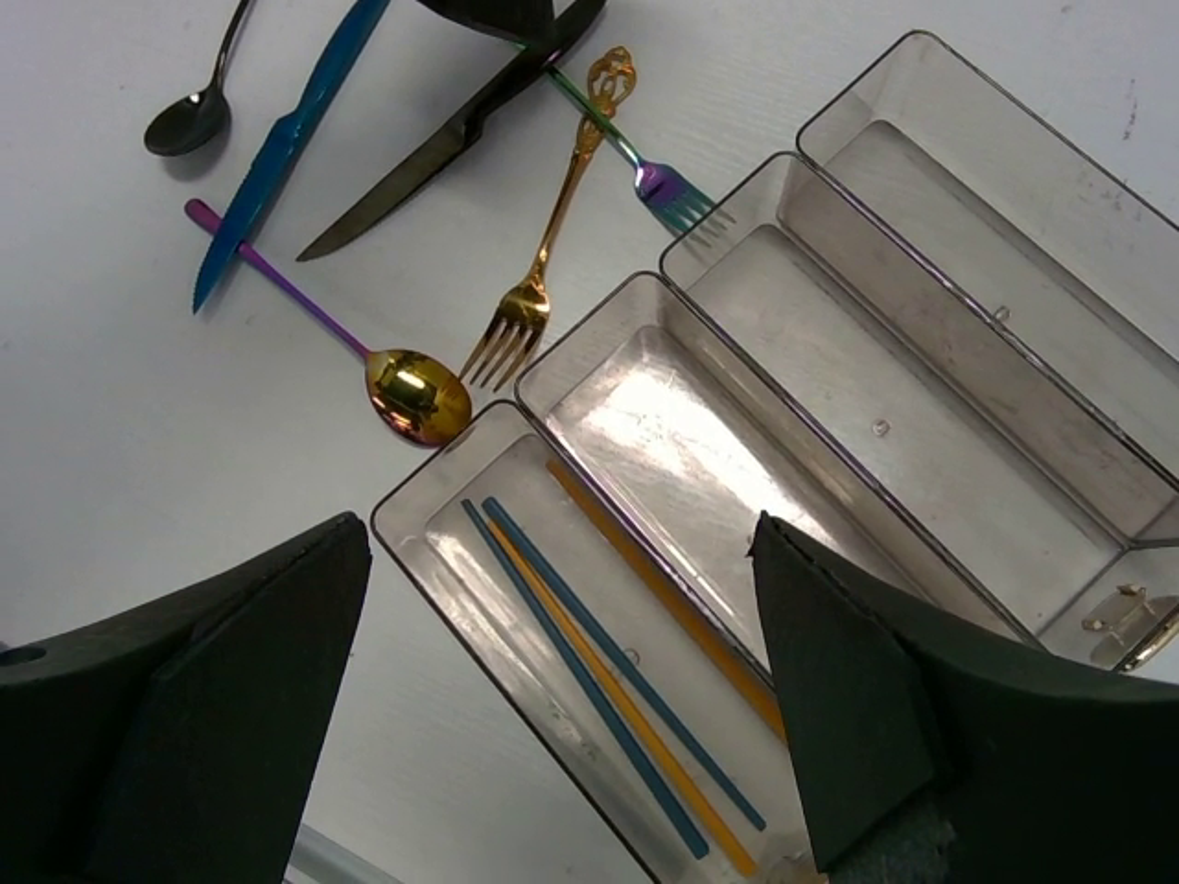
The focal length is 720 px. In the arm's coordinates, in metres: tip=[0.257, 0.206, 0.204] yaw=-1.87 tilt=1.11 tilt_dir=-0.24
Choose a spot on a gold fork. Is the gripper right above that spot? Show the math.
Gold fork: pixel (513, 336)
Going straight down, the gripper lands at: (627, 578)
Offset right in the image ≈ -0.056 m
Offset up in the image ≈ 0.119 m
Image right, in the arm's axes = (cos(yaw), sin(yaw)) = (cos(-1.87), sin(-1.87)) = (-0.295, -0.956)
Image up, in the arm's axes = (-sin(yaw), cos(yaw)) = (0.956, -0.295)
Move = offset right × image right + offset up × image up = -0.056 × (-0.295, -0.956) + 0.119 × (0.956, -0.295) = (0.130, 0.018) m
New position = tip + move = (0.257, 0.206) + (0.130, 0.018) = (0.387, 0.224) m
Distance to move = √(0.130² + 0.018²) = 0.131 m
Lined up (within 0.02 m)? 0.131 ≥ 0.02, so no
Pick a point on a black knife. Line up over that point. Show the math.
Black knife: pixel (461, 129)
Going straight down, the gripper lands at: (627, 578)
Offset right in the image ≈ -0.086 m
Offset up in the image ≈ 0.233 m
Image right, in the arm's axes = (cos(yaw), sin(yaw)) = (cos(-1.87), sin(-1.87)) = (-0.295, -0.956)
Image up, in the arm's axes = (-sin(yaw), cos(yaw)) = (0.956, -0.295)
Move = offset right × image right + offset up × image up = -0.086 × (-0.295, -0.956) + 0.233 × (0.956, -0.295) = (0.248, 0.013) m
New position = tip + move = (0.257, 0.206) + (0.248, 0.013) = (0.505, 0.219) m
Distance to move = √(0.248² + 0.013²) = 0.248 m
Lined up before the move (within 0.02 m)? 0.248 ≥ 0.02, so no
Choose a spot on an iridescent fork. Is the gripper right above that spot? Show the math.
Iridescent fork: pixel (677, 203)
Going straight down, the gripper lands at: (627, 578)
Offset right in the image ≈ 0.027 m
Offset up in the image ≈ 0.186 m
Image right, in the arm's axes = (cos(yaw), sin(yaw)) = (cos(-1.87), sin(-1.87)) = (-0.295, -0.956)
Image up, in the arm's axes = (-sin(yaw), cos(yaw)) = (0.956, -0.295)
Move = offset right × image right + offset up × image up = 0.027 × (-0.295, -0.956) + 0.186 × (0.956, -0.295) = (0.170, -0.081) m
New position = tip + move = (0.257, 0.206) + (0.170, -0.081) = (0.427, 0.125) m
Distance to move = √(0.170² + (-0.081)²) = 0.188 m
Lined up (within 0.02 m)? 0.188 ≥ 0.02, so no
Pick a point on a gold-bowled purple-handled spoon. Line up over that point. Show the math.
Gold-bowled purple-handled spoon: pixel (419, 396)
Going straight down, the gripper lands at: (627, 578)
Offset right in the image ≈ -0.099 m
Offset up in the image ≈ 0.086 m
Image right, in the arm's axes = (cos(yaw), sin(yaw)) = (cos(-1.87), sin(-1.87)) = (-0.295, -0.956)
Image up, in the arm's axes = (-sin(yaw), cos(yaw)) = (0.956, -0.295)
Move = offset right × image right + offset up × image up = -0.099 × (-0.295, -0.956) + 0.086 × (0.956, -0.295) = (0.111, 0.069) m
New position = tip + move = (0.257, 0.206) + (0.111, 0.069) = (0.368, 0.275) m
Distance to move = √(0.111² + 0.069²) = 0.131 m
Lined up before the move (within 0.02 m)? 0.131 ≥ 0.02, so no
